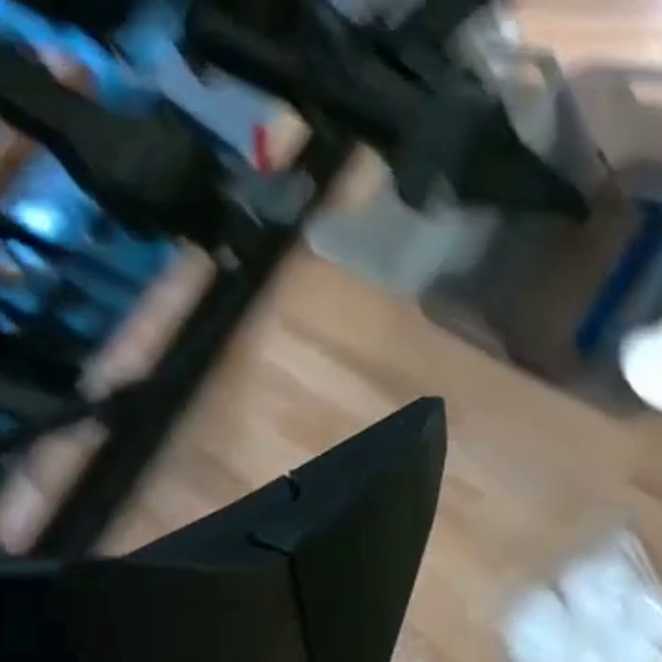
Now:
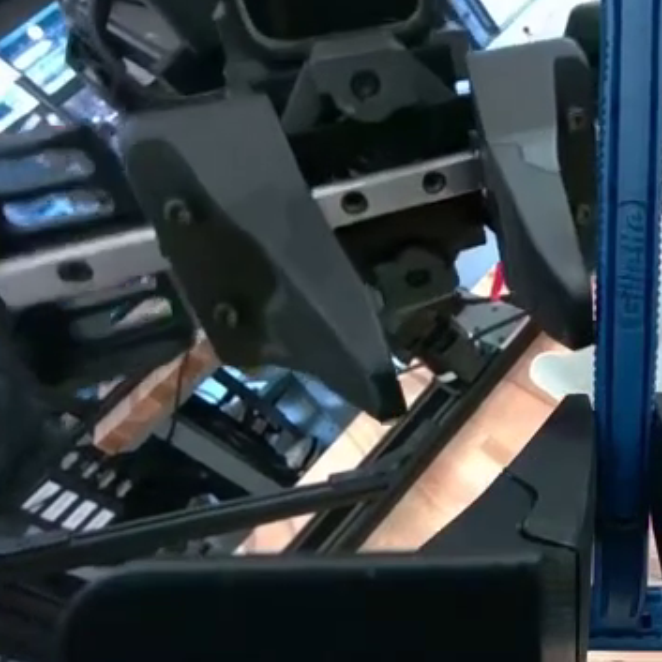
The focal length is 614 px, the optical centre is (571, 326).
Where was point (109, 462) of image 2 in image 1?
out of view
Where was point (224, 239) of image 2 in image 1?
out of view
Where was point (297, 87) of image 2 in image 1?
out of view
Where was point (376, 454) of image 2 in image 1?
[165, 352]
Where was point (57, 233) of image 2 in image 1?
out of view
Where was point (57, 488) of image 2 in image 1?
out of view
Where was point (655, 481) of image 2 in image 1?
on the gripper
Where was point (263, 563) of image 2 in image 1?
on the gripper
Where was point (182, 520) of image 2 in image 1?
out of view
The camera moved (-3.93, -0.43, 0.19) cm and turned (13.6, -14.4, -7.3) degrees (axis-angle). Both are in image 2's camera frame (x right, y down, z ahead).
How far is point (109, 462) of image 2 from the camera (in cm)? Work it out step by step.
Match in image 1: out of view, so can't triangulate
Estimated depth ≈ 146.4 cm
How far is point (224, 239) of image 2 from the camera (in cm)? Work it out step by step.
Match in image 1: out of view, so can't triangulate
Estimated depth ≈ 12.1 cm
